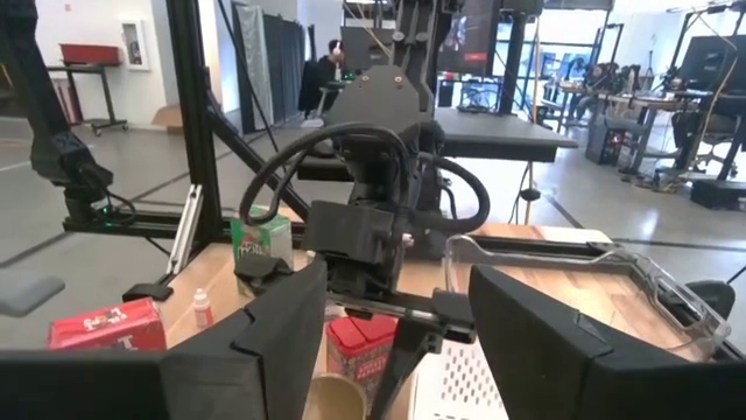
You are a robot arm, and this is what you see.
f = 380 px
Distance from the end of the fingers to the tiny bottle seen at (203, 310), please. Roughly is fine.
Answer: Distance is 0.43 m.
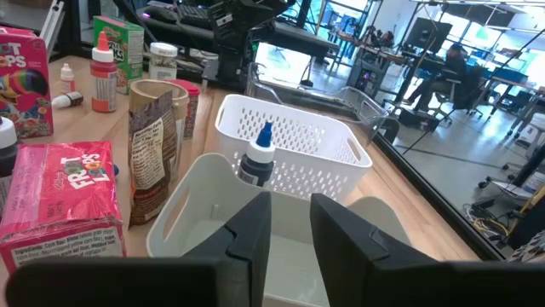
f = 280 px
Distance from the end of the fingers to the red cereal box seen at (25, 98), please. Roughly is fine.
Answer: Distance is 0.37 m.
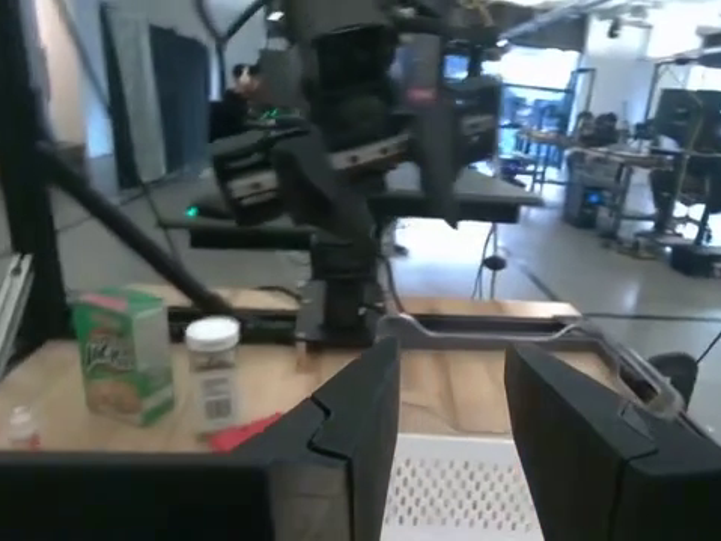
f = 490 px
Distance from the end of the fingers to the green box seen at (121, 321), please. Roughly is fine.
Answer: Distance is 0.42 m.
